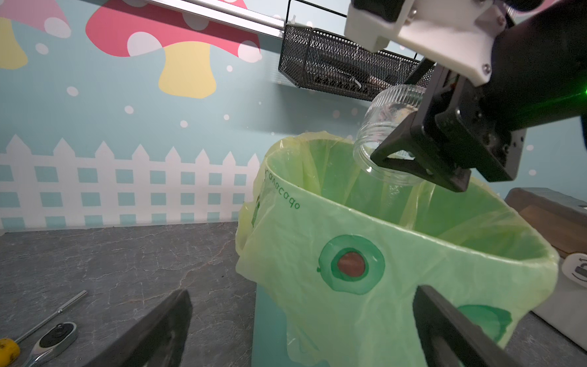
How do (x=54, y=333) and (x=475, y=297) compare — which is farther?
(x=54, y=333)

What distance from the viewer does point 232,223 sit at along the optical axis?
0.552m

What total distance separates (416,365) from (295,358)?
9.3 cm

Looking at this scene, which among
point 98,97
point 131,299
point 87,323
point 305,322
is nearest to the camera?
point 305,322

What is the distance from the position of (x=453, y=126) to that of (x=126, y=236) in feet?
1.781

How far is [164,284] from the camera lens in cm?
37.1

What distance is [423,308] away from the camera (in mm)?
88

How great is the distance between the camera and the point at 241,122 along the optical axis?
1.705 ft

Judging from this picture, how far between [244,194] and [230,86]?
249mm

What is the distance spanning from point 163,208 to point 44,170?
20.6 cm

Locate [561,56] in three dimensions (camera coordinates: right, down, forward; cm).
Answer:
(13.0, -5.7, 10.1)

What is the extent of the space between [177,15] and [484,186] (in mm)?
546

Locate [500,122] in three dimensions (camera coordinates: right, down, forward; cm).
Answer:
(12.5, -3.5, 12.9)

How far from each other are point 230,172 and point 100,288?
0.303 meters

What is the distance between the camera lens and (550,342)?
0.398 metres

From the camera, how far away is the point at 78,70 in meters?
0.391

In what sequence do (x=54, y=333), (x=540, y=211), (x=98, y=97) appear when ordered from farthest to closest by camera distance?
(x=540, y=211), (x=98, y=97), (x=54, y=333)

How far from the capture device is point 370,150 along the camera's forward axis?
8.67 inches

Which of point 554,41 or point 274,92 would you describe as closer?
point 554,41

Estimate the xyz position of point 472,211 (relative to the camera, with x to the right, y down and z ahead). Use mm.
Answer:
(194, 28, 234)

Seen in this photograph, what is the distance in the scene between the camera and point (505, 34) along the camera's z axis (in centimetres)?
12.4

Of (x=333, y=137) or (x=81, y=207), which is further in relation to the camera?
(x=81, y=207)

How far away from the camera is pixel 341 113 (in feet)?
1.980
